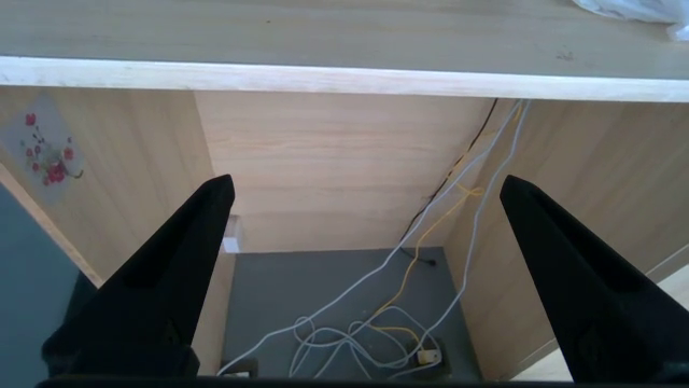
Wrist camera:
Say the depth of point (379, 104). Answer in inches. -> 32.6 inches.
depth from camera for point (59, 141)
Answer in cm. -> 34.1 centimetres.
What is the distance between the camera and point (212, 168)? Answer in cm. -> 90.2 centimetres.
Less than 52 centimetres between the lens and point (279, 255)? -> No.
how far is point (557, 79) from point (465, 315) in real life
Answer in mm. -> 1018 millimetres.
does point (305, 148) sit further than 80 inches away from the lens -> No.
